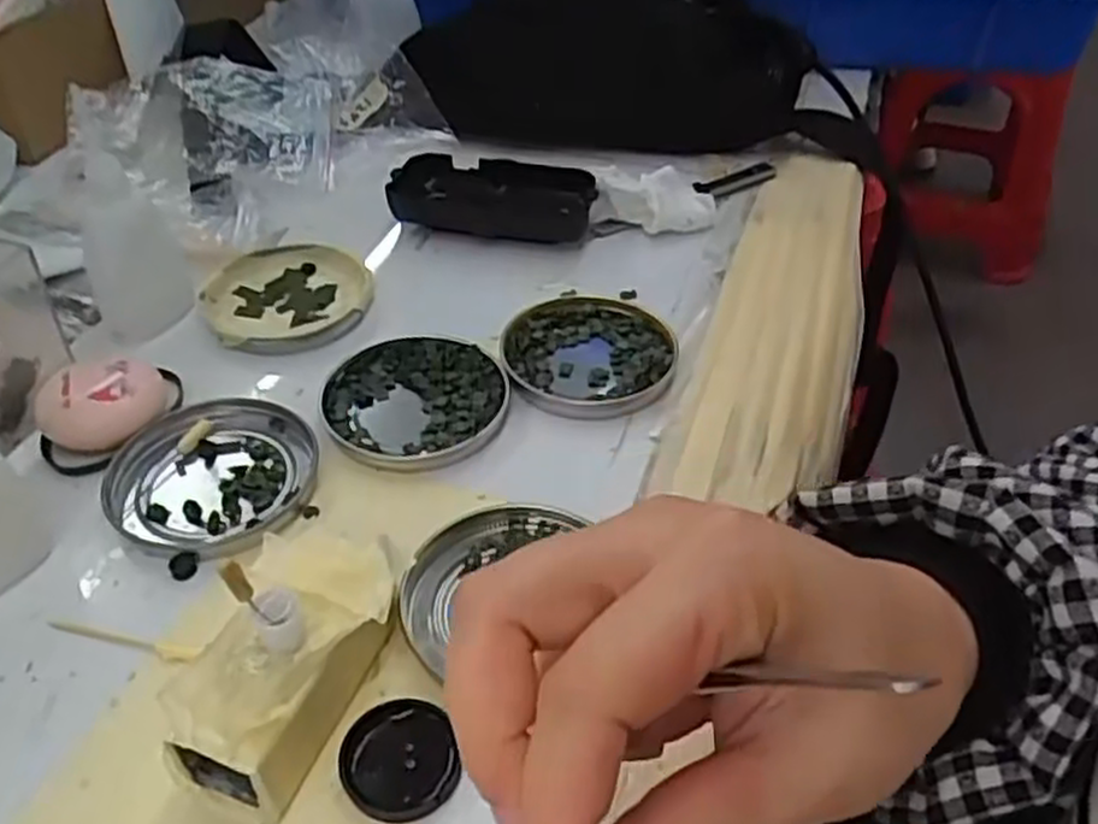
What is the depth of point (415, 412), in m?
0.388
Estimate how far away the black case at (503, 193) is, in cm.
50.3
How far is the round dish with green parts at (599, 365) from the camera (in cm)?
42.1
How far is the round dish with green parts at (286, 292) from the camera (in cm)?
45.0
